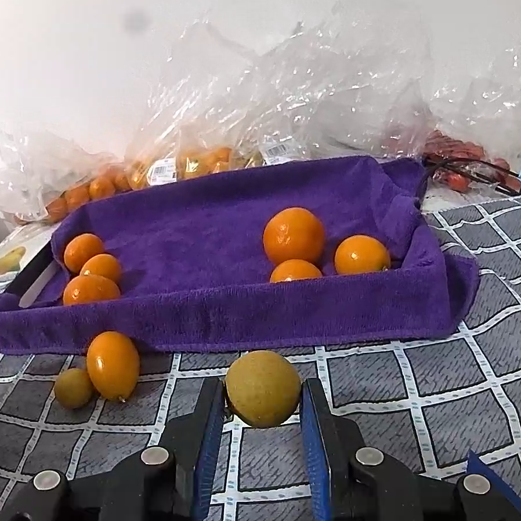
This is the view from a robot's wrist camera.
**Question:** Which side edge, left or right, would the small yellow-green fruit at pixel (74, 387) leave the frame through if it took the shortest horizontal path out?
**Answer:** left

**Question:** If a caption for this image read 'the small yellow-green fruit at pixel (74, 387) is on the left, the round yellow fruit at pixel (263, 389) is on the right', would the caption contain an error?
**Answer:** no

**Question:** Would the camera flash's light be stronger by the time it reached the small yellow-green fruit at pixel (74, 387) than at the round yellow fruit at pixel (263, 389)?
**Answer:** no

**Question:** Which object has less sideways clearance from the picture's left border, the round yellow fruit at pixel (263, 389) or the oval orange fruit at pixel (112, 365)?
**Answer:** the oval orange fruit

